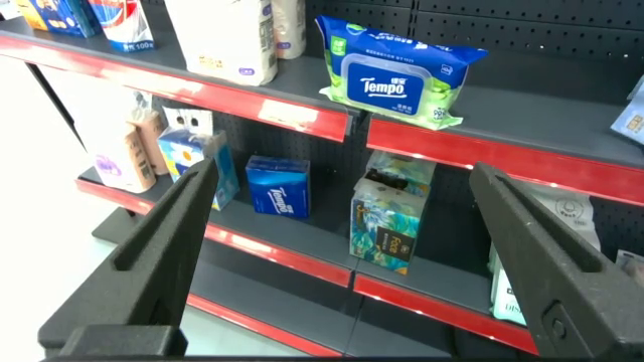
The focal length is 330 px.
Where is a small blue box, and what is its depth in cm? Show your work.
Pixel: (278, 175)
Opposite edges: (250, 184), (309, 189)
Apparent size = √((309 − 250)² + (189 − 184)²) = 59 px
Actual size ≈ 14.8 cm
Distance from the camera = focal length × actual size / apparent size = 330 × 14.8 / 59 = 82.8 cm
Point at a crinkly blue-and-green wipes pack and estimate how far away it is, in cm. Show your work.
Pixel: (396, 74)
Opposite edges: (385, 114), (401, 37)
Apparent size = √((401 − 385)² + (114 − 37)²) = 79 px
Actual size ≈ 9.6 cm
Distance from the camera = focal length × actual size / apparent size = 330 × 9.6 / 79 = 40.1 cm
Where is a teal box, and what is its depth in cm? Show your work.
Pixel: (385, 207)
Opposite edges: (351, 216), (417, 236)
Apparent size = √((417 − 351)² + (236 − 216)²) = 69 px
Actual size ≈ 13.3 cm
Distance from the camera = focal length × actual size / apparent size = 330 × 13.3 / 69 = 63.6 cm
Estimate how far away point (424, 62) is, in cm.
37.4
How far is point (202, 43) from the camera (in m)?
0.505
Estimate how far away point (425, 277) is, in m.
0.725
